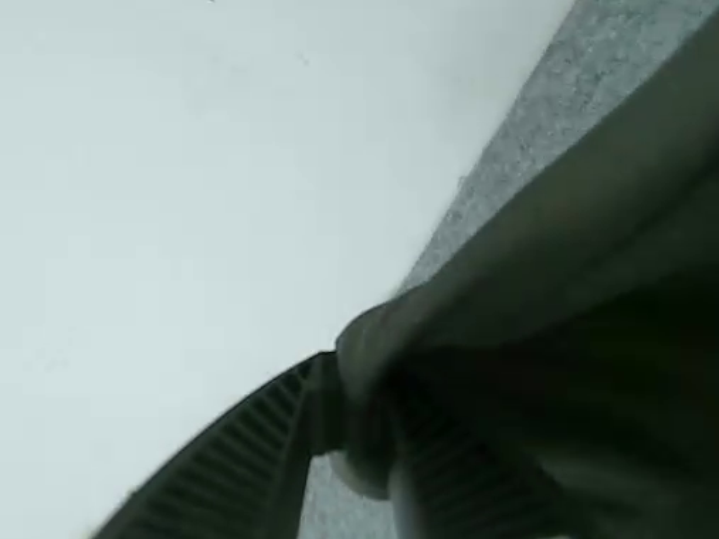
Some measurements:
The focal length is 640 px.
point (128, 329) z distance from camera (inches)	15
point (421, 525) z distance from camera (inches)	3
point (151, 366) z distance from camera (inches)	16
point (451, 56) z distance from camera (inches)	14
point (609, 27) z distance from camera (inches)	14
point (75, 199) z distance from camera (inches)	13
